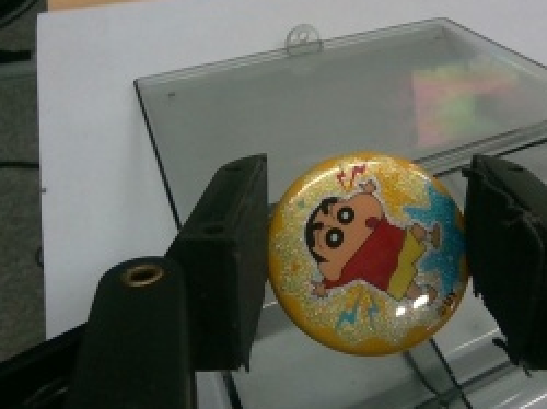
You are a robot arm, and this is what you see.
How far is the round badge from me, looking through this camera, in inches? Leave out the unit.
3
Is the round badge small enough across to fit a 2.5 in opening? Answer yes or no.
Yes.
